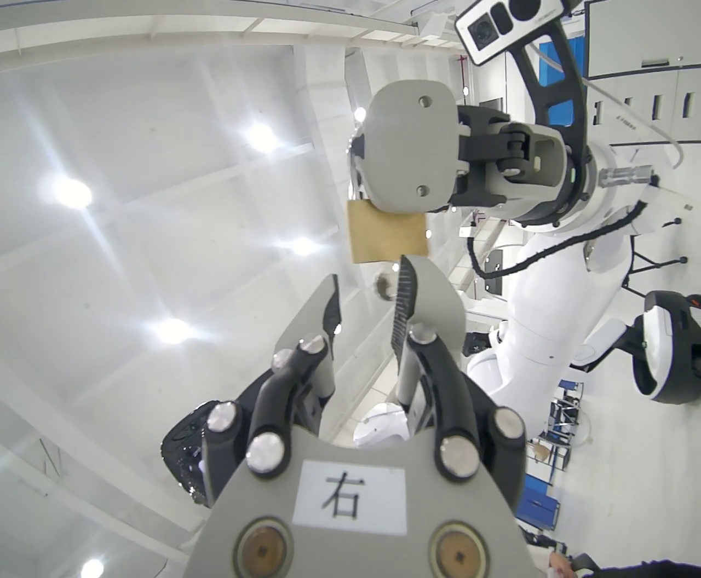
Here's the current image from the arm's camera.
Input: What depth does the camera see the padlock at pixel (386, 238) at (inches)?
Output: 5.3
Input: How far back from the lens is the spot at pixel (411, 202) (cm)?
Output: 12.4
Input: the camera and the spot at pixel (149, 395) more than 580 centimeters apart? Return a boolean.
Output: false
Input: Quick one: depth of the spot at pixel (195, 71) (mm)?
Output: 2415
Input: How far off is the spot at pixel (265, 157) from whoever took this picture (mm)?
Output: 3045
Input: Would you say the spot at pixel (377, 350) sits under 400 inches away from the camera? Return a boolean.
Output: true
